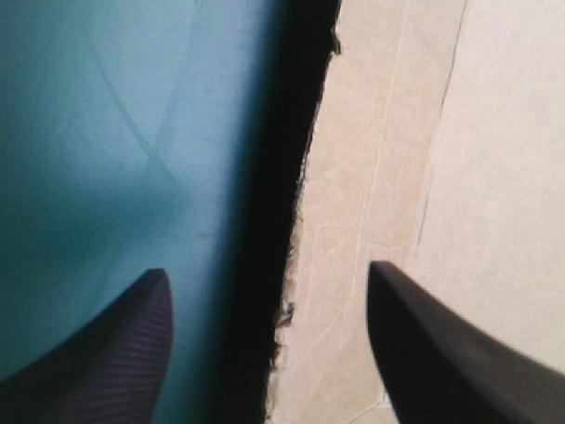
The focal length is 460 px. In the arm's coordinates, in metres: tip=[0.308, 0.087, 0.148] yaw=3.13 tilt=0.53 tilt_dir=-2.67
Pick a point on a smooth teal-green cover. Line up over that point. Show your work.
Smooth teal-green cover: pixel (117, 88)
Spot straight below the gripper: (183, 238)
Gap right in the image ≈ -0.022 m
Gap up in the image ≈ 0.059 m
Image right, in the arm's axes = (cos(yaw), sin(yaw)) = (cos(3.13), sin(3.13)) = (-1.000, 0.012)
Image up, in the arm's axes = (-sin(yaw), cos(yaw)) = (-0.012, -1.000)
Move = gap right × image right + gap up × image up = -0.022 × (-1.000, 0.012) + 0.059 × (-0.012, -1.000) = (0.021, -0.059) m
Goal = tip + move = (0.308, 0.087) + (0.021, -0.059) = (0.329, 0.028) m
Distance to move = √(0.021² + (-0.059)²) = 0.063 m
Lined up already (within 0.02 m)? 0.063 ≥ 0.02, so no
